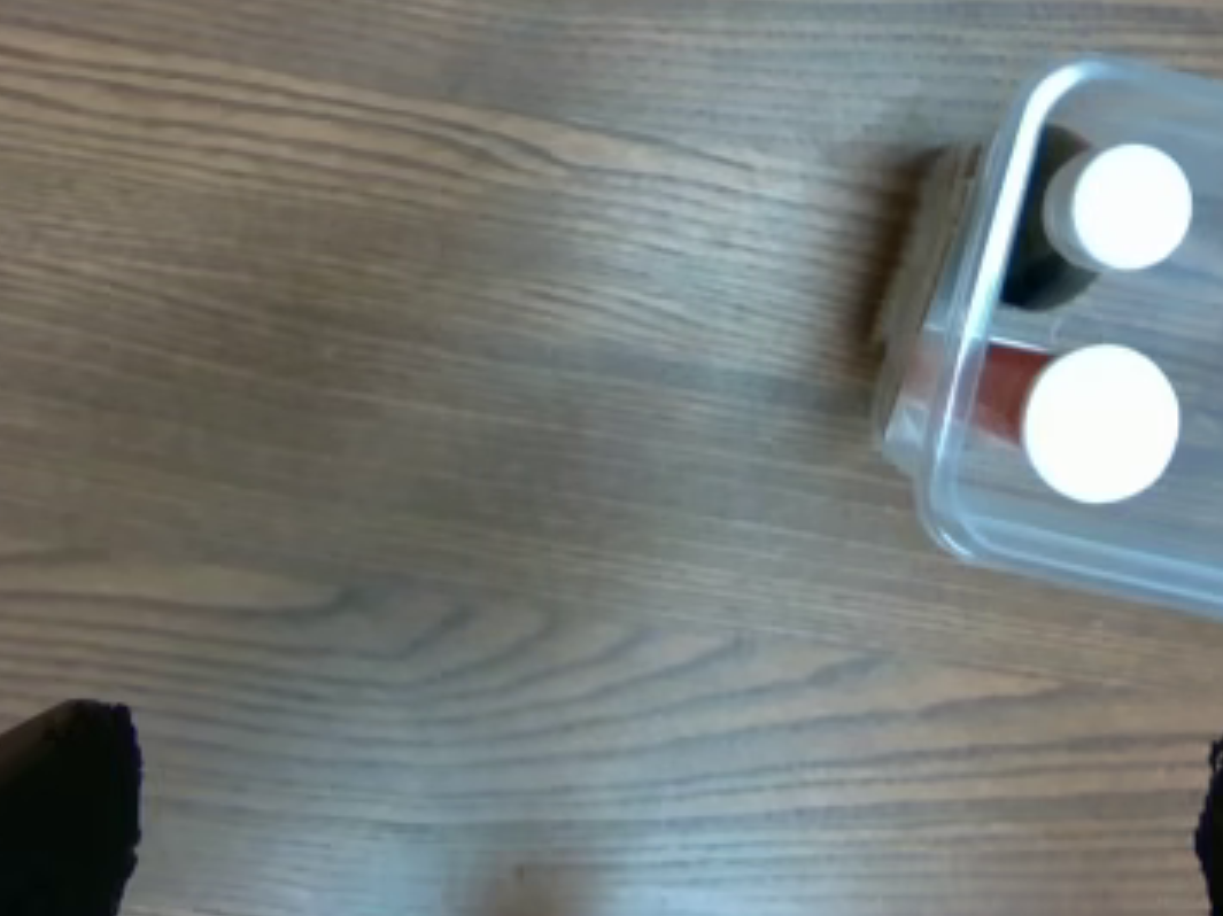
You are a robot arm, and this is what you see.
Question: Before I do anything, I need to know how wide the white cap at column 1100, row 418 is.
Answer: 3.5 cm.

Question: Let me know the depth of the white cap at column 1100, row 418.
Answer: 24.2 cm.

